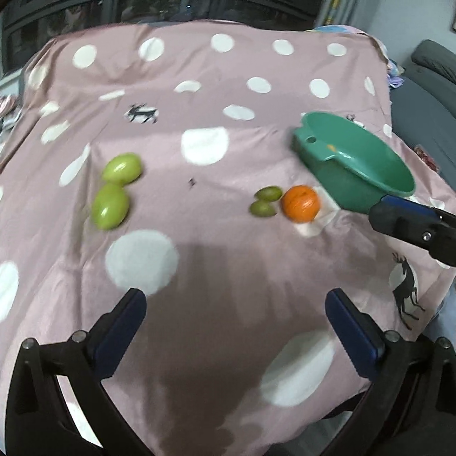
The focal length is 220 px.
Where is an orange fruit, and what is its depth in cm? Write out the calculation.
Pixel: (300, 205)
Endpoints: (287, 190), (314, 217)
Size in pixels = √((314 − 287)² + (217 − 190)²) = 38 px
Real size ≈ 4.2 cm
Distance from the camera = focal length × real size / size in pixels = 220 × 4.2 / 38 = 24.3 cm
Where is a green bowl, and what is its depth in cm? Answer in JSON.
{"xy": [326, 149], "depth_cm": 22.4}
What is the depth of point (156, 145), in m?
0.26
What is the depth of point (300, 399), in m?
0.13
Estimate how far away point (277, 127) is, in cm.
32.0
